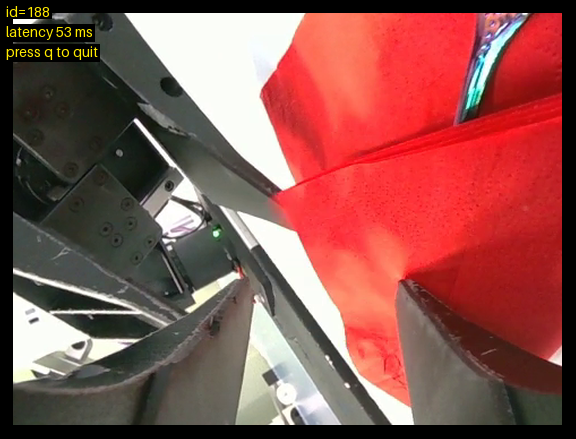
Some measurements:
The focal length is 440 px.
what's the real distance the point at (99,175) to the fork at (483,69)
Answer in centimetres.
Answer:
approx. 16.4 centimetres
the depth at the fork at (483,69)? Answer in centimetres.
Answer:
approx. 9.1 centimetres
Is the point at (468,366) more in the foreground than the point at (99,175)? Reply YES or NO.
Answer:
YES
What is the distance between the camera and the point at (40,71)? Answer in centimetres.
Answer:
approx. 17.4 centimetres
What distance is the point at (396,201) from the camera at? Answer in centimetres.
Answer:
approx. 12.8 centimetres
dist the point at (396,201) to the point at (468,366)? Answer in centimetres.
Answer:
approx. 6.3 centimetres
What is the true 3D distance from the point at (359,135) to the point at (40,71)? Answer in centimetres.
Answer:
approx. 12.1 centimetres
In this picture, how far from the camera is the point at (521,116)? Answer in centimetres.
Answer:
approx. 8.2 centimetres
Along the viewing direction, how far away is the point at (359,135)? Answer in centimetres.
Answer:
approx. 15.2 centimetres
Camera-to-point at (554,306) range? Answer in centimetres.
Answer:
approx. 9.6 centimetres
